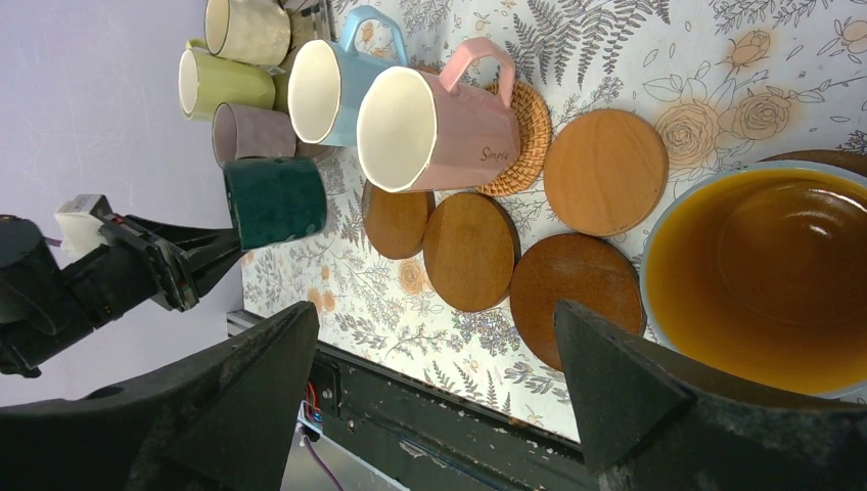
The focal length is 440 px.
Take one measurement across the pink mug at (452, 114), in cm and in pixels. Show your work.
Physical size ≈ 11.4 cm
Edge pixels: (357, 121), (510, 110)
Apparent size = √((510 - 357)² + (121 - 110)²) = 153 px
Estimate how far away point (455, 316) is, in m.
0.437
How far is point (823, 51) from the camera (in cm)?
23.2
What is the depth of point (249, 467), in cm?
9.5
